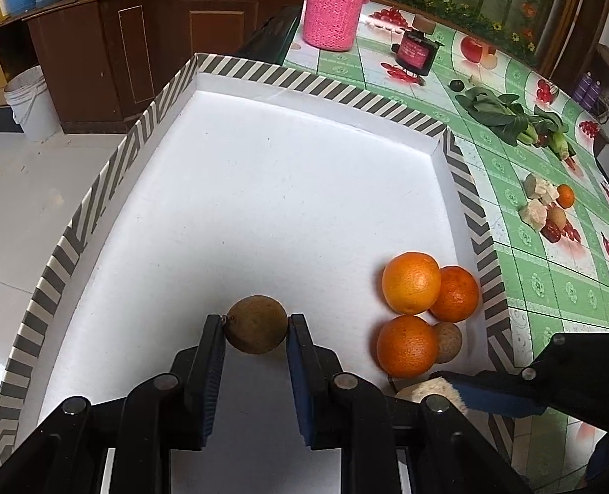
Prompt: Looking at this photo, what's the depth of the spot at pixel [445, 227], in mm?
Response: 215 mm.

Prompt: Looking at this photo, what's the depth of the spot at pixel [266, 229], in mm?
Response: 172 mm.

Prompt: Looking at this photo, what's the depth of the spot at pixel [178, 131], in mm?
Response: 194 mm.

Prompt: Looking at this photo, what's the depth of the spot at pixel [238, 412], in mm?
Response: 119 mm.

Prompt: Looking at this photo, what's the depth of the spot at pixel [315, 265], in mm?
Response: 168 mm.

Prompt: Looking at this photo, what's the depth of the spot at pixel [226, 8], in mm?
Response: 919 mm.

